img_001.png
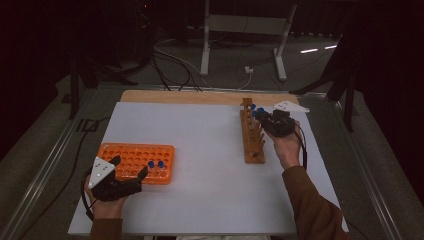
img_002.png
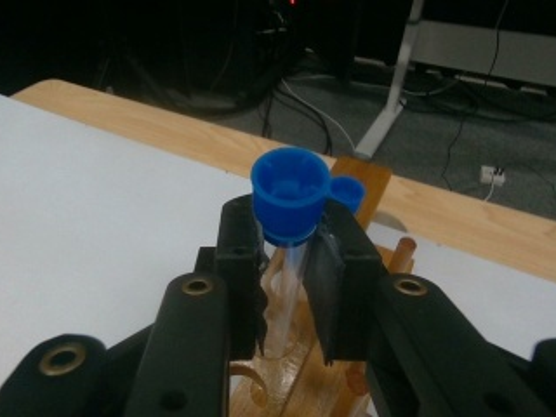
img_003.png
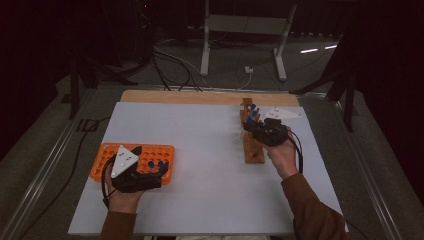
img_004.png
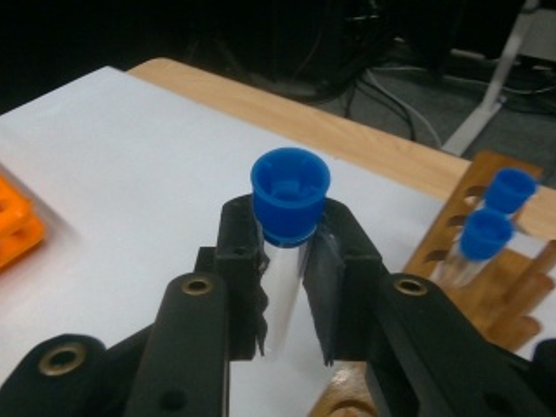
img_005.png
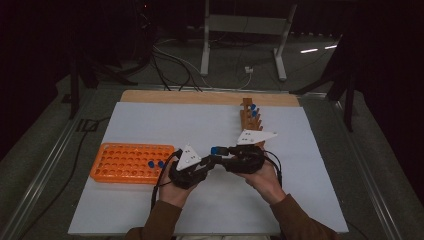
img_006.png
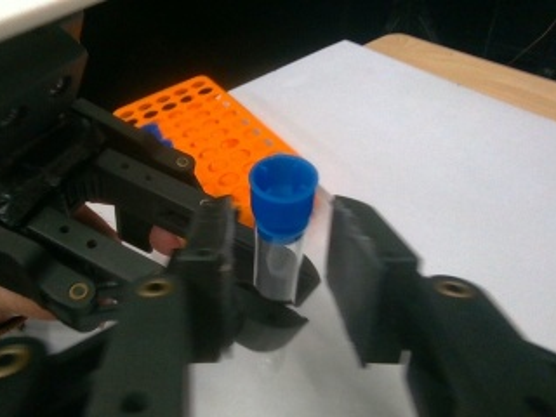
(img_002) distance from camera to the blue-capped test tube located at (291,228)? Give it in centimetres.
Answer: around 7.1 centimeters
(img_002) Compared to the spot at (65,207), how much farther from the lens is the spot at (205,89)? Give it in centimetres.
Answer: around 122.6 centimeters
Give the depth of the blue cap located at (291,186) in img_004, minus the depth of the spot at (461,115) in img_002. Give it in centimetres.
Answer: -163.3 centimeters
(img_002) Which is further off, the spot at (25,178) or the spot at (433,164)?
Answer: the spot at (433,164)
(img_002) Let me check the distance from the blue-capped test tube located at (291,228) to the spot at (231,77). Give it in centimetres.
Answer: around 158.5 centimeters
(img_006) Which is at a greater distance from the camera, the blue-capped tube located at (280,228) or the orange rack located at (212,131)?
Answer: the orange rack
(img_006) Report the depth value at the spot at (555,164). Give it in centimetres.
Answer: around 33.8 centimeters
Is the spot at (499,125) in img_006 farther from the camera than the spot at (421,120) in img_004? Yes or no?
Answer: no
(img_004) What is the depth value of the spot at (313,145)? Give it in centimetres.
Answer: around 43.9 centimeters
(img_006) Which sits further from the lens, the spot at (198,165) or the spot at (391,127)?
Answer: the spot at (391,127)
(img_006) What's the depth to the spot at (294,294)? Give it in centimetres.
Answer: around 12.5 centimeters
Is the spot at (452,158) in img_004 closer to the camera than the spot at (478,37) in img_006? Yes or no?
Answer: yes
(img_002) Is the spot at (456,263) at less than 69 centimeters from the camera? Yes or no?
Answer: yes
